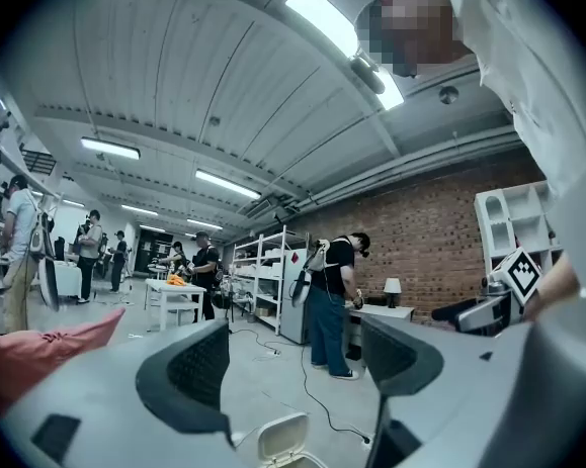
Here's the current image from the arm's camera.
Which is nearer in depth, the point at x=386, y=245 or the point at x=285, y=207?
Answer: point at x=386, y=245
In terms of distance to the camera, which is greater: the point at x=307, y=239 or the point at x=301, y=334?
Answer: point at x=307, y=239
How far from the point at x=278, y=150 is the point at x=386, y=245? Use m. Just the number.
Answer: 2.17
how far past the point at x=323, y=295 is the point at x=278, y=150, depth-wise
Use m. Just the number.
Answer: 0.78
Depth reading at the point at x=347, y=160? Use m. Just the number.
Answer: 2.31
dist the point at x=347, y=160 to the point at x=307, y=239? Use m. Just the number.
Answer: 1.71
